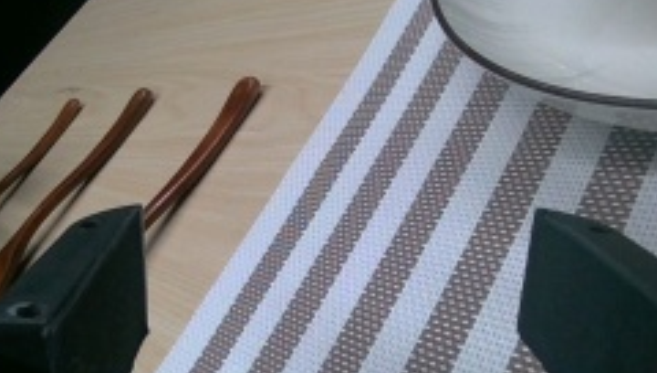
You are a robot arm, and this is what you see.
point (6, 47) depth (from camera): 111.9 cm.
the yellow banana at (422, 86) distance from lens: Not in this picture.
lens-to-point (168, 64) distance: 36.3 cm.
